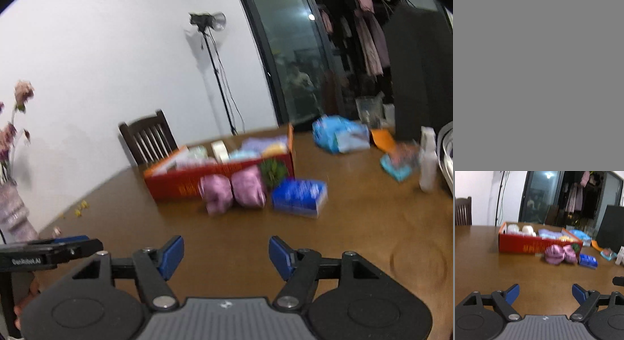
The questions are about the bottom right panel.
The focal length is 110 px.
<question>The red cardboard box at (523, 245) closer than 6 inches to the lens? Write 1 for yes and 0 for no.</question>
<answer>0</answer>
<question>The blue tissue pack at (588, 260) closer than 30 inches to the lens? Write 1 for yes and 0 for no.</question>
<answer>1</answer>
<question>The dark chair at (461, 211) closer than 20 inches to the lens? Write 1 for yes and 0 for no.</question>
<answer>0</answer>
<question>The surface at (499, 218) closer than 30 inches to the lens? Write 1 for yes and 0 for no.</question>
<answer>0</answer>
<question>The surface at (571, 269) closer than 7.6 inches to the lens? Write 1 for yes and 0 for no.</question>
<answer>0</answer>
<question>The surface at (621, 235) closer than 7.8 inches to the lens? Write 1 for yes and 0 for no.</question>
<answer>0</answer>
